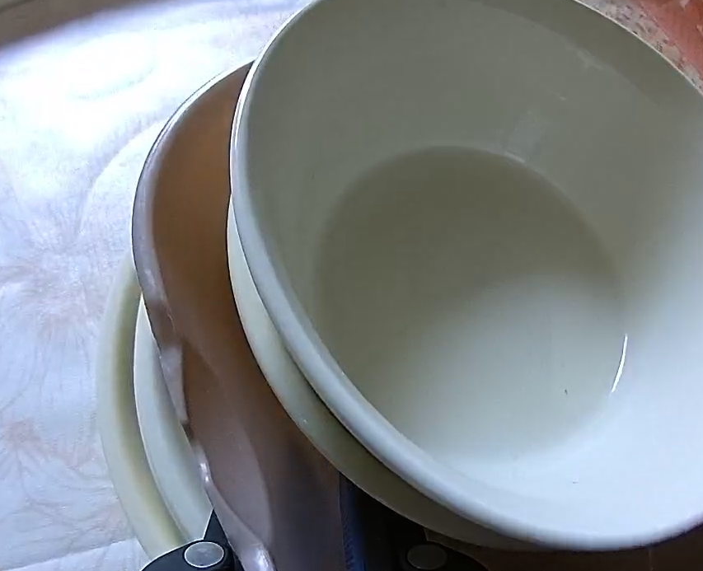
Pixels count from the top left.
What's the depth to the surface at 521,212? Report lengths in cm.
12.3
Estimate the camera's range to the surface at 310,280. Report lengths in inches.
4.1
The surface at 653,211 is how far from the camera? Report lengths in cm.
11.0
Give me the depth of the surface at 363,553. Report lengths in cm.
7.5
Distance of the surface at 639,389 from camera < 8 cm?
No
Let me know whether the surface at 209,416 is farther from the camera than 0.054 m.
Yes
